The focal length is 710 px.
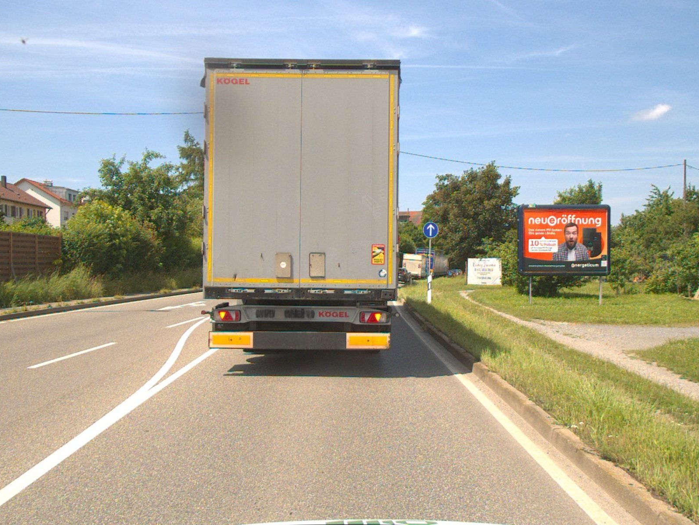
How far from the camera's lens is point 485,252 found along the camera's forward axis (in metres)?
52.8

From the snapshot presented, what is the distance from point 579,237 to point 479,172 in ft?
78.2

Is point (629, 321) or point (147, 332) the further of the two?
point (629, 321)

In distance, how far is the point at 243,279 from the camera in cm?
909

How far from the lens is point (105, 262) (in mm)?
26821

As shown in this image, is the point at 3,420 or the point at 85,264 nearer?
the point at 3,420

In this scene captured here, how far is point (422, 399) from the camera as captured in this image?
8.01 metres

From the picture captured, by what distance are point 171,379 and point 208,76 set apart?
147 inches

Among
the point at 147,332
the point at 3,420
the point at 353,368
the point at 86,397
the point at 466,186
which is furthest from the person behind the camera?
the point at 466,186

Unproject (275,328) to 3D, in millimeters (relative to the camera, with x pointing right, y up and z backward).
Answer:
(-1064, -904, -10096)

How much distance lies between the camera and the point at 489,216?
5158 centimetres

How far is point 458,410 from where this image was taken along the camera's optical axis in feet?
23.7

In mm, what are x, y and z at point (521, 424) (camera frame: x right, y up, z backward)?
(1630, -1463, -6713)

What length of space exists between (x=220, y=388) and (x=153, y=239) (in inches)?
955

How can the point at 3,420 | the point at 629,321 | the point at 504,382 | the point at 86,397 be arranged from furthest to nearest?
the point at 629,321 → the point at 504,382 → the point at 86,397 → the point at 3,420

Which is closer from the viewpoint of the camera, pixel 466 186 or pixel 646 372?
pixel 646 372

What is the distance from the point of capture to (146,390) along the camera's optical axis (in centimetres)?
819

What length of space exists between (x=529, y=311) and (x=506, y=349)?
1650 cm

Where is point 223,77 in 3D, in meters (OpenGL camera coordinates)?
(-1.64, 2.28, -9.13)

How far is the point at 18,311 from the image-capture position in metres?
17.2

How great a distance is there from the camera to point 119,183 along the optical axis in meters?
34.3

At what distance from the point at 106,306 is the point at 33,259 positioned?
315 cm

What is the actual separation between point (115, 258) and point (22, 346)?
15.6 meters
